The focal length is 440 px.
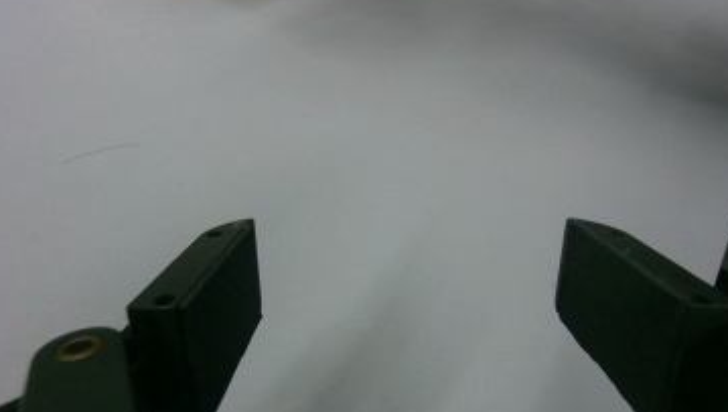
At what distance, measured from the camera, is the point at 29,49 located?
0.233 m

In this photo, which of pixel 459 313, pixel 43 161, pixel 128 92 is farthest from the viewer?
pixel 128 92

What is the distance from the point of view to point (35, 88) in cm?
21.5

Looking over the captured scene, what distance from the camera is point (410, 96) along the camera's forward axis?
24.7 cm

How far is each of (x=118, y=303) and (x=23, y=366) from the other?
0.031 meters

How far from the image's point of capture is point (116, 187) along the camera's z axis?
0.184 metres

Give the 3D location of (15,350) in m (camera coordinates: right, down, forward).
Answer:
(-0.110, 0.046, 0.139)

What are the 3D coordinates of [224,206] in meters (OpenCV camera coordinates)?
(-0.058, 0.000, 0.185)

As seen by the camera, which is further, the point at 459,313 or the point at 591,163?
the point at 591,163

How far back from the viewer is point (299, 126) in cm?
22.1

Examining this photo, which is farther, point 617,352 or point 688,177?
point 688,177

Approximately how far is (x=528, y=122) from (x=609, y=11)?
6.96 inches

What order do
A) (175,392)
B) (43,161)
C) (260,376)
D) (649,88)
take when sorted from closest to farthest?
(175,392)
(260,376)
(43,161)
(649,88)

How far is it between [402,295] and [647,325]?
0.338 feet

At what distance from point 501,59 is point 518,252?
150 millimetres

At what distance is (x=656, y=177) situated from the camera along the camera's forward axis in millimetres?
230

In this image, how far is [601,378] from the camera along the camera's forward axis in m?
0.157

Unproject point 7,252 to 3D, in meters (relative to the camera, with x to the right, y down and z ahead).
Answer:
(-0.129, 0.017, 0.160)

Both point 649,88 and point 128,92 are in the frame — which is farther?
point 649,88

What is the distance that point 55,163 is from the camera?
0.617 feet

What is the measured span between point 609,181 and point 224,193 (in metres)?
0.190

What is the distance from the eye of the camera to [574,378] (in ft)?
0.512
